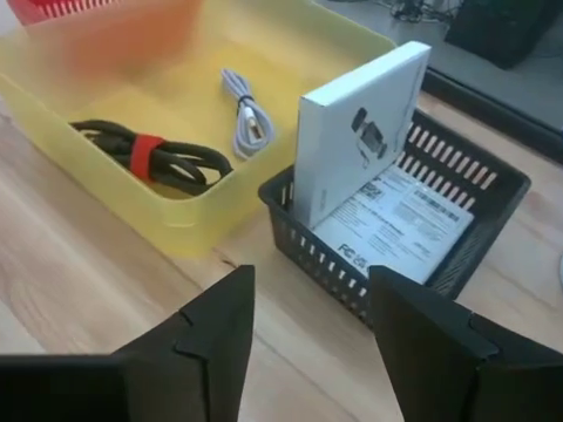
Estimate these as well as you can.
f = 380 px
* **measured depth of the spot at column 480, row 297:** 25cm
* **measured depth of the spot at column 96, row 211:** 25cm
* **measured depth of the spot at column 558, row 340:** 24cm
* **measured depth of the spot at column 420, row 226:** 26cm
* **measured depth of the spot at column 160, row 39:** 34cm
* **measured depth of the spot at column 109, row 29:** 29cm
